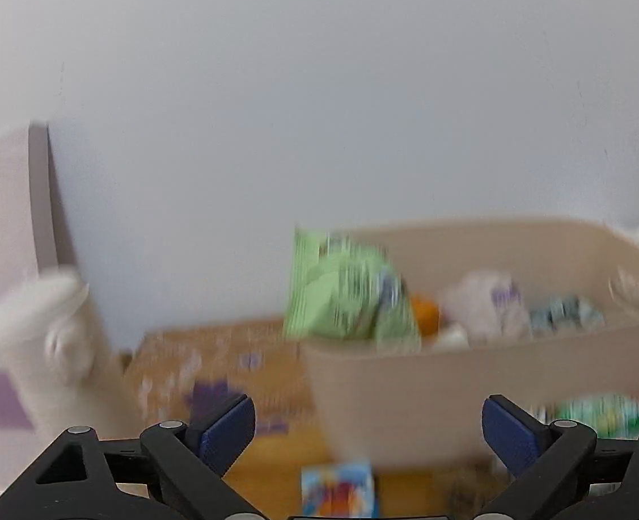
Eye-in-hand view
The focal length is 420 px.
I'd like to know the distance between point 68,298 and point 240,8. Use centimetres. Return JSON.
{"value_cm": 35.8}

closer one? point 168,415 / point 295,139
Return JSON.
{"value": "point 168,415"}

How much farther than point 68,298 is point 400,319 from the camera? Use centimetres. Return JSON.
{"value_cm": 7.9}

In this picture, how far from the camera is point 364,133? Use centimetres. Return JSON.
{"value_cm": 44.0}

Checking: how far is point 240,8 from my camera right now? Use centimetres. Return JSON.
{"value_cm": 39.0}

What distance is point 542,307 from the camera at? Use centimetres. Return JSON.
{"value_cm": 40.1}

